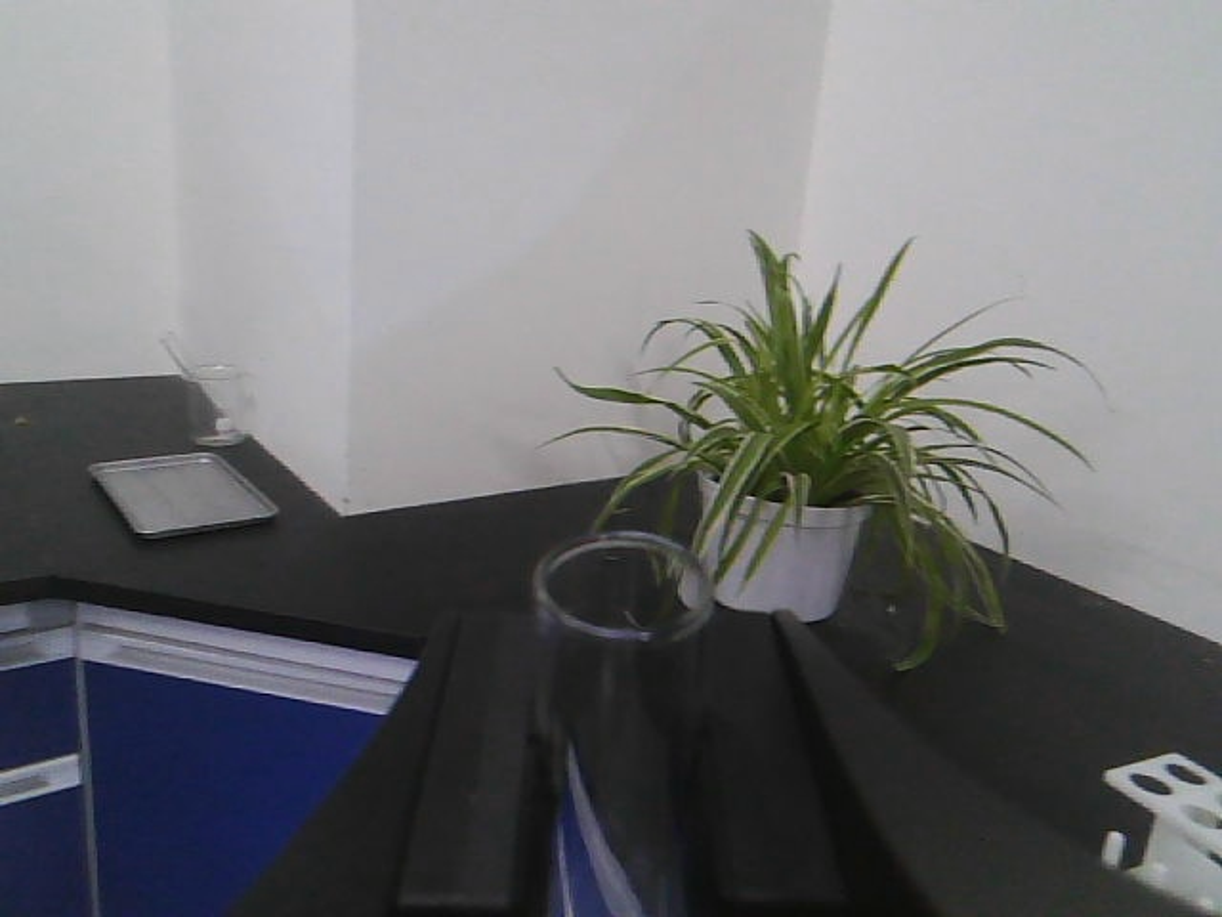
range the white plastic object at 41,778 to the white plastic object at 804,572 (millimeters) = 791
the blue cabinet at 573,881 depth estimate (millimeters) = 96
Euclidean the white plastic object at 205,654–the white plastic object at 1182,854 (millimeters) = 798
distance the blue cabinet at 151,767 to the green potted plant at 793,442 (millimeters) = 714
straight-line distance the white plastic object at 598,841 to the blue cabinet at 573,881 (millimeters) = 5
